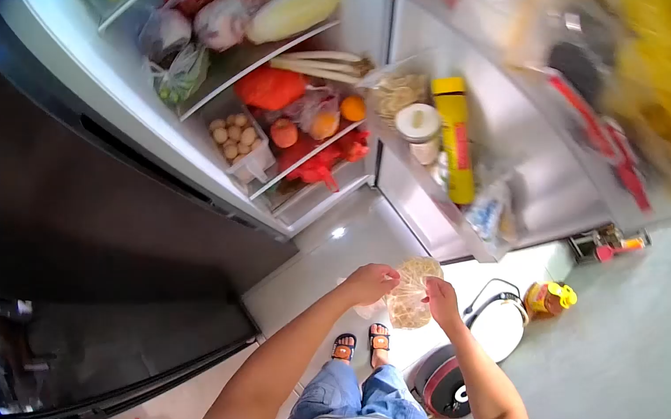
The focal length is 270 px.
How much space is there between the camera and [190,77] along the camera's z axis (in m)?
0.44

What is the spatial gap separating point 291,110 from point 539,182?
68.4 cm

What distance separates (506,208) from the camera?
0.41 m

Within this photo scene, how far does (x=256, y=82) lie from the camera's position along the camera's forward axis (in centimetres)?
66.4

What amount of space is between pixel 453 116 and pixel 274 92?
1.630 ft

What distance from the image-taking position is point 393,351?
2.07 metres

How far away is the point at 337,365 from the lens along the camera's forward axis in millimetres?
778

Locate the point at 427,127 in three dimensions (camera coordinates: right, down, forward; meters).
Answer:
(0.164, -0.149, 0.456)

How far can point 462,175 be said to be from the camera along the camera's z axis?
16.74 inches

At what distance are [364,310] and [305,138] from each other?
1.894 ft

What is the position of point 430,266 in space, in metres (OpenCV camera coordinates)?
(0.228, 0.139, 0.623)

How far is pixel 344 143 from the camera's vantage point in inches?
36.25

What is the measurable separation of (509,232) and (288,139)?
0.62m

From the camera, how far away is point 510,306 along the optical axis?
3.555 ft

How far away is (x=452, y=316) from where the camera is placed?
43.7 cm

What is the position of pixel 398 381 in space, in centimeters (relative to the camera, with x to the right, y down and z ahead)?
(17.5, 51.9, 68.2)
